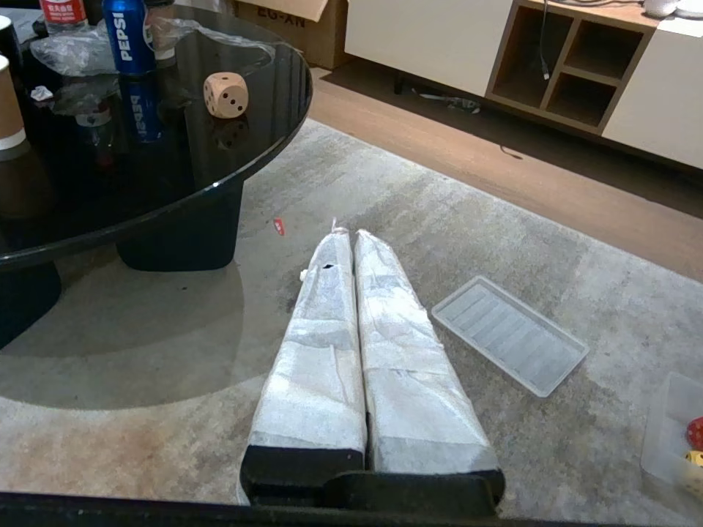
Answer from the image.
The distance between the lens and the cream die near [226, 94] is 62.2 centimeters.
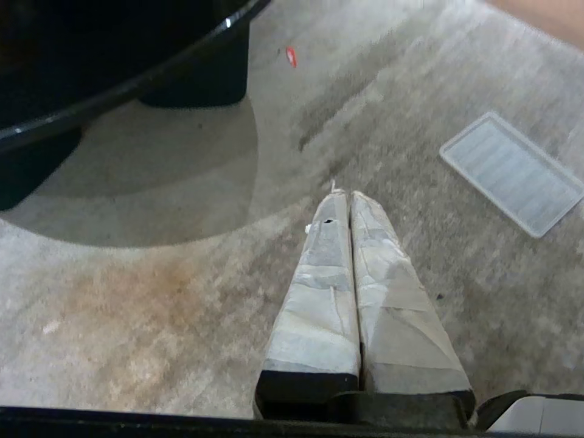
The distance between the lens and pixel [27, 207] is 79.7 centimeters.
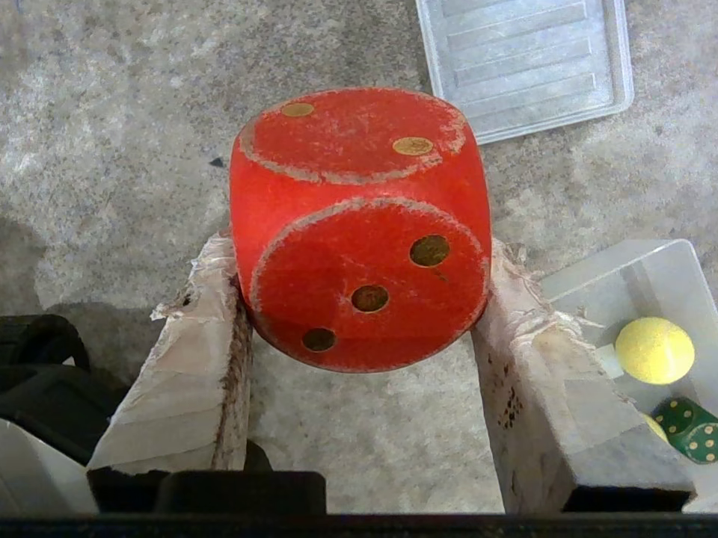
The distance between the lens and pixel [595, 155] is 49.7 centimeters.
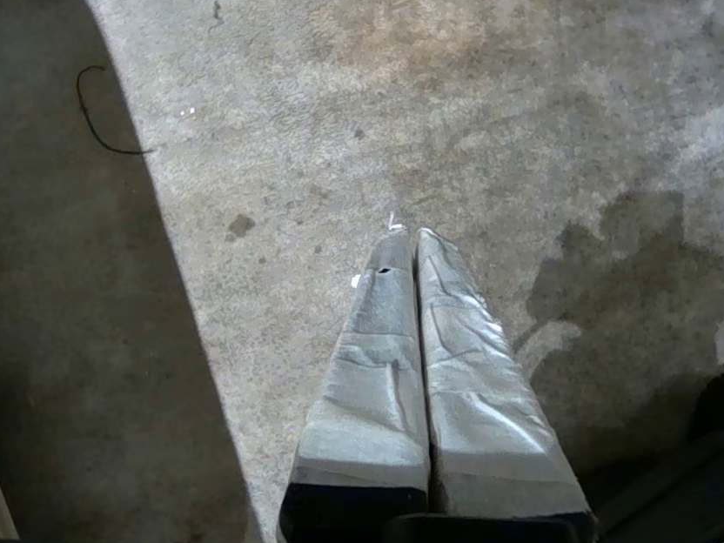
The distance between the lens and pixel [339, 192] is 51.8 centimeters.
